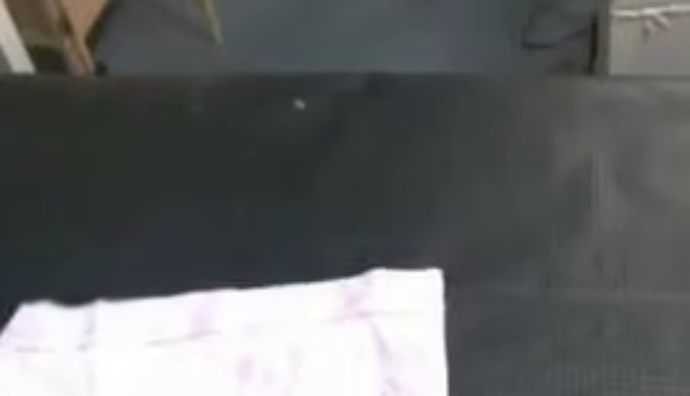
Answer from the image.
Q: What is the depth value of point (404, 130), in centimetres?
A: 34.6 centimetres
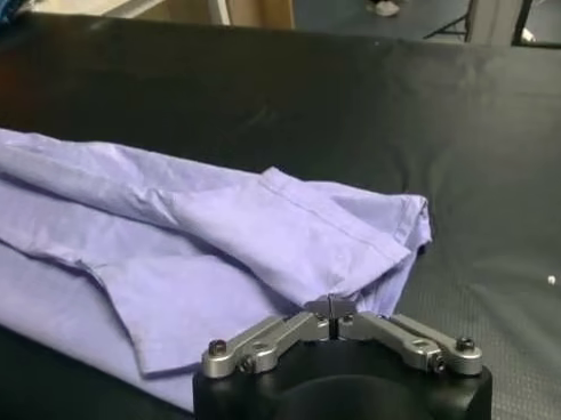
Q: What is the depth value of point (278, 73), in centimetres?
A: 54.7 centimetres
